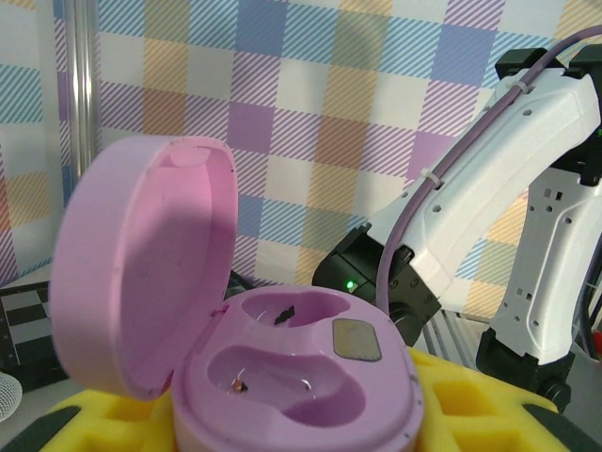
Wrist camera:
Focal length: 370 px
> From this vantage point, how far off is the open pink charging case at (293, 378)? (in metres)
0.066 m.
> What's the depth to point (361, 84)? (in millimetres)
657 mm.
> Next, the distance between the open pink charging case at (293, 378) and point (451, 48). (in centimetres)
69.8 cm.
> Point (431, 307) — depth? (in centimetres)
25.7 cm.
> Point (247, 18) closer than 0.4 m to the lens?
No.
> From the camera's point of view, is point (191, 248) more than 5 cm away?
Yes.
